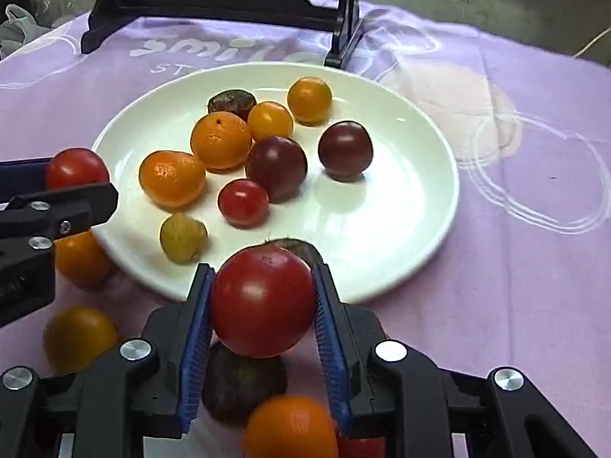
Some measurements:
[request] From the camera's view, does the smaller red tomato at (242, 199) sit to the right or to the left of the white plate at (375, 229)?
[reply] left
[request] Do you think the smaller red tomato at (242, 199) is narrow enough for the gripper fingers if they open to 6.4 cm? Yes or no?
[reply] yes
